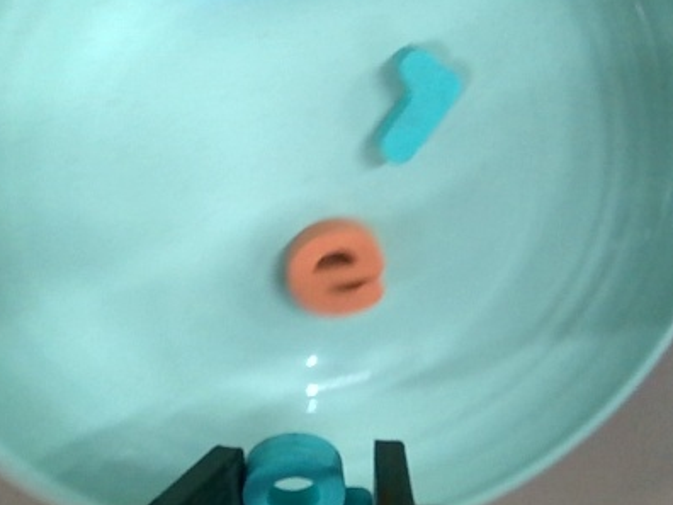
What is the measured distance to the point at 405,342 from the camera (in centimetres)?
19.3

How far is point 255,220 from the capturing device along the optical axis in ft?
0.550

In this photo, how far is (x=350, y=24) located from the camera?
148 mm

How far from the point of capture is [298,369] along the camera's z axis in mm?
191

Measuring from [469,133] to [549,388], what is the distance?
0.083 meters

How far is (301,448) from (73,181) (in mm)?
81

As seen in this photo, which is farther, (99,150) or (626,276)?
(626,276)

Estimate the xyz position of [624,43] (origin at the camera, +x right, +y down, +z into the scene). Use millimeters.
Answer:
(68, -49, 151)

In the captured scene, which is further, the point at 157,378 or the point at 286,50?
the point at 157,378

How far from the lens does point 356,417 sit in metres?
0.200

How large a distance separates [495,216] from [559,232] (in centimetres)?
1.9

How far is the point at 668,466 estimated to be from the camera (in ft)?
0.789

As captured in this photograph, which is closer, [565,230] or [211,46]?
[211,46]

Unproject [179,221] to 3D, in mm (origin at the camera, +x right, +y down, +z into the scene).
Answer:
(-39, -8, 164)

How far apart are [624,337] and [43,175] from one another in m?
0.158

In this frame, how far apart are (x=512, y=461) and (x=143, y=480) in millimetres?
108

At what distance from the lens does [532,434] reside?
19.7 cm

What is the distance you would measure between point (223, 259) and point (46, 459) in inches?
2.76

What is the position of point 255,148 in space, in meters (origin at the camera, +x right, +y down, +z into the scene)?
(-0.019, -0.025, 0.159)

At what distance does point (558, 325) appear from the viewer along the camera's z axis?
19.2 cm

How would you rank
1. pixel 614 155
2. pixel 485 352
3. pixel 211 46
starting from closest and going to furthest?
pixel 211 46
pixel 614 155
pixel 485 352

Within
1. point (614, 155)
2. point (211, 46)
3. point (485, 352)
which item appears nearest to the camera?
point (211, 46)

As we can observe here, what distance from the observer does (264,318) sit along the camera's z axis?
0.181 metres
